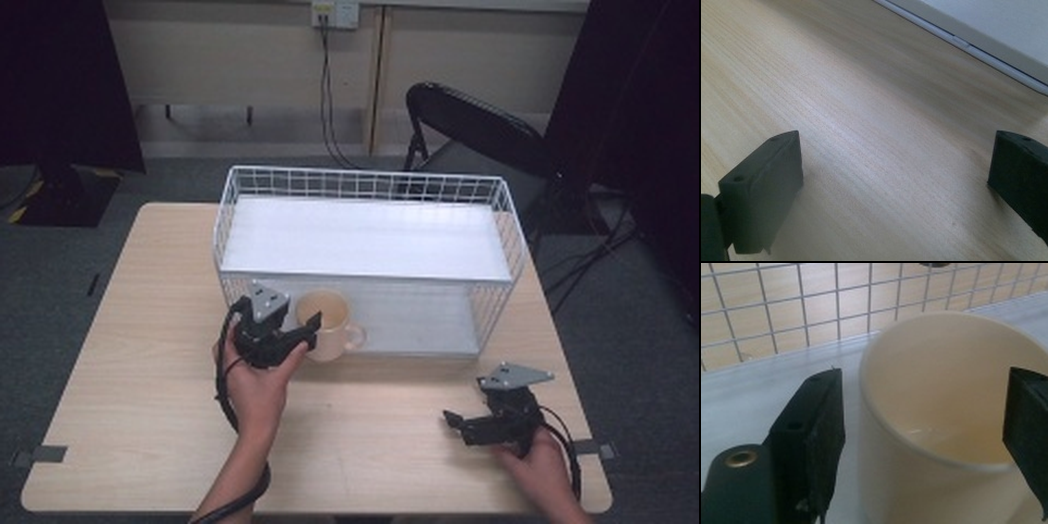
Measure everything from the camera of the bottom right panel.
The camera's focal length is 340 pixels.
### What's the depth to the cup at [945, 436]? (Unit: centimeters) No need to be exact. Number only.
20

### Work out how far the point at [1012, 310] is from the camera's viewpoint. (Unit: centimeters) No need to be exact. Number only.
31

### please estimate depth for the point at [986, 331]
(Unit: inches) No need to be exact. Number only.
6

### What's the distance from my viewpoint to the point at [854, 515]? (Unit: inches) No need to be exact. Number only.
7

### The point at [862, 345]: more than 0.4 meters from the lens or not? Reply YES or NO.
NO

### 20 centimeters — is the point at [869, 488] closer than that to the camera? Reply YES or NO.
YES

